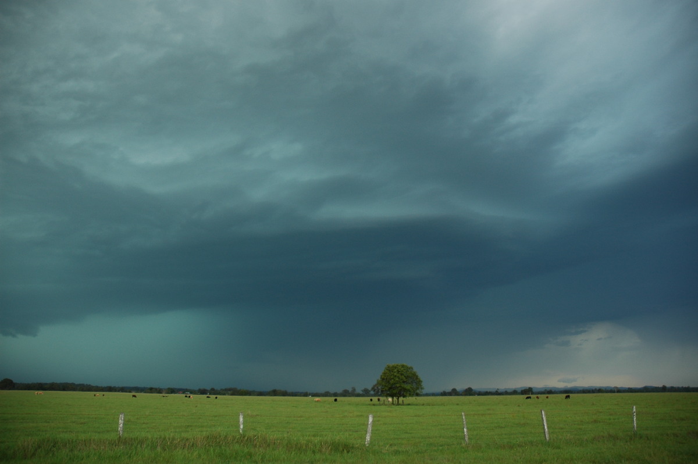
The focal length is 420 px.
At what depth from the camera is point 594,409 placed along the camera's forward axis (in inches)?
2458

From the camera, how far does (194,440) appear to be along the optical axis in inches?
683

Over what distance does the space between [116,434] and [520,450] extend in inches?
1136

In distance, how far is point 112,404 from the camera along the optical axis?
75.4 meters

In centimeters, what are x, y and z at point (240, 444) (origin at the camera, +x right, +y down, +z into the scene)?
(-452, 885, 1730)

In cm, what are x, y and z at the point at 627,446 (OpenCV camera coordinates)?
(1317, 1015, 1961)

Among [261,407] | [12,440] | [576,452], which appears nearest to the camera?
[576,452]

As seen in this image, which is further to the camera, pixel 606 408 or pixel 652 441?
pixel 606 408

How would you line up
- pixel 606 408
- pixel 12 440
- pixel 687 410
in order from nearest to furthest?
pixel 12 440
pixel 687 410
pixel 606 408

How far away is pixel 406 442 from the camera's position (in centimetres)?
2767

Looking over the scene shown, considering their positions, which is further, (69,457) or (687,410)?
(687,410)

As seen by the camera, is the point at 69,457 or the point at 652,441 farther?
the point at 652,441

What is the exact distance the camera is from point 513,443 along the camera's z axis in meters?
21.7

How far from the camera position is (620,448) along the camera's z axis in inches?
764

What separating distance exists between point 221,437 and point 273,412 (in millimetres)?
51045

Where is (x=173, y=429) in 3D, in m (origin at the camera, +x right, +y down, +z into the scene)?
(-15.60, 17.50, 36.81)

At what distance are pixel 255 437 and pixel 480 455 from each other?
31.8 ft

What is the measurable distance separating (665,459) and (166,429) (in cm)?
3542

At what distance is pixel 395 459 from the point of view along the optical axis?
1647 cm

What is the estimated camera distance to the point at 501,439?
1105 inches

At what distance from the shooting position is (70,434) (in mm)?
31141

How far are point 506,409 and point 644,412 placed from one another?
22401 mm

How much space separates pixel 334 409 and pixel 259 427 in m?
40.8
